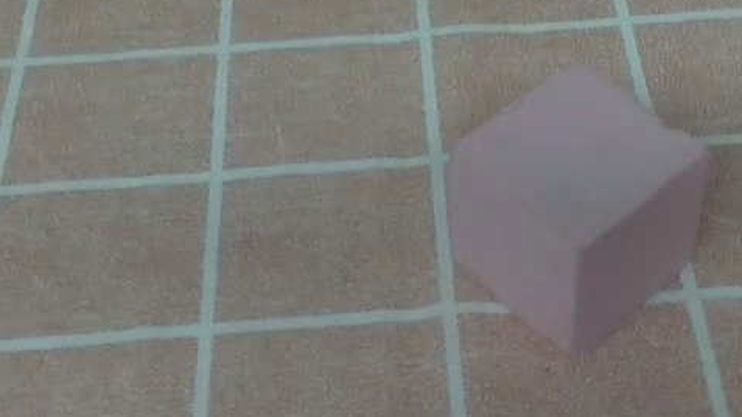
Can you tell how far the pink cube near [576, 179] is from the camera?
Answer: around 0.253 m
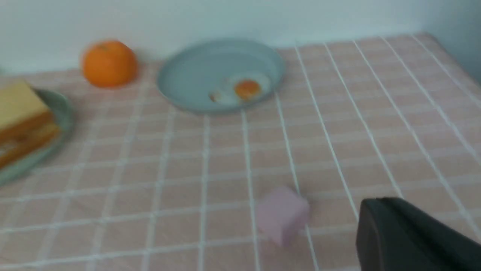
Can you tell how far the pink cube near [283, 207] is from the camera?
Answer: around 0.287 m
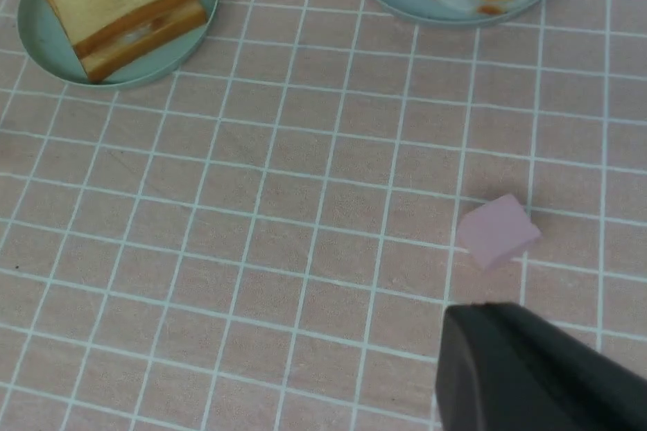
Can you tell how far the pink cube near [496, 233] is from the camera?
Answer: around 0.407 m
